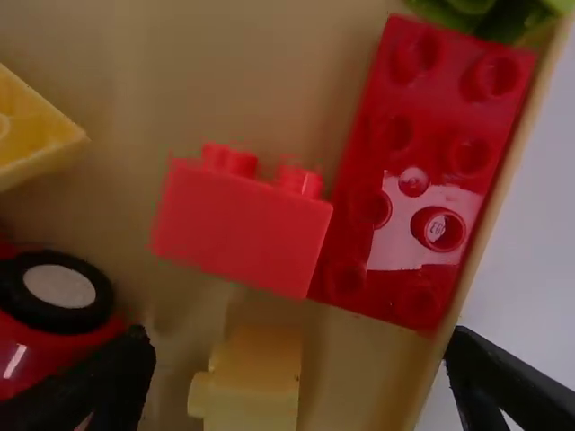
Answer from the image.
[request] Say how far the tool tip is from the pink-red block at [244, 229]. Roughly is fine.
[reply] about 2 inches
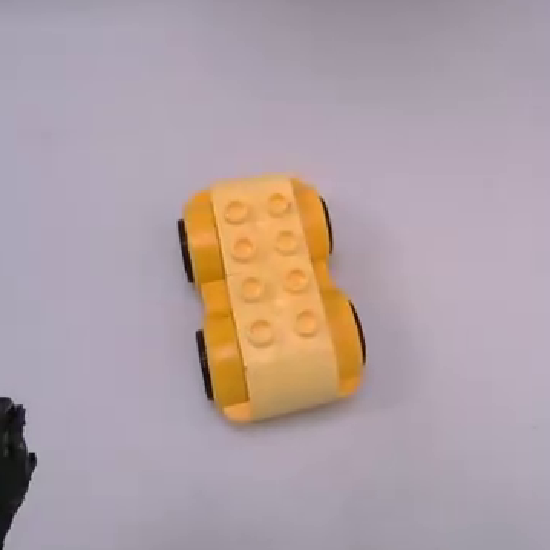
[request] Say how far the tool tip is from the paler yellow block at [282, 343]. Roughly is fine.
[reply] about 4 inches
